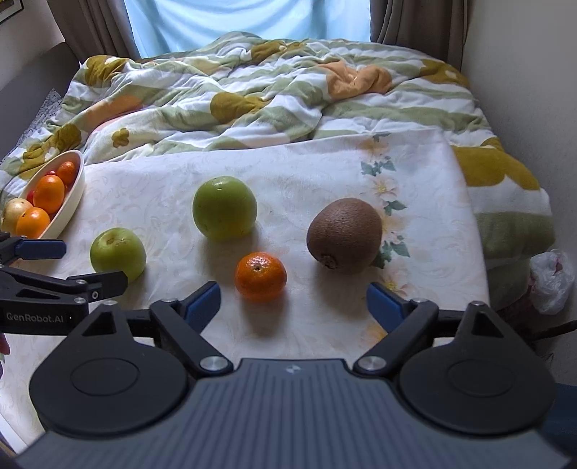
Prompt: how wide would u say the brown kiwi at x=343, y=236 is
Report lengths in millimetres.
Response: 50

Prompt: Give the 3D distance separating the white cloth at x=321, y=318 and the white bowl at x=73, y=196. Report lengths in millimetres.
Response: 309

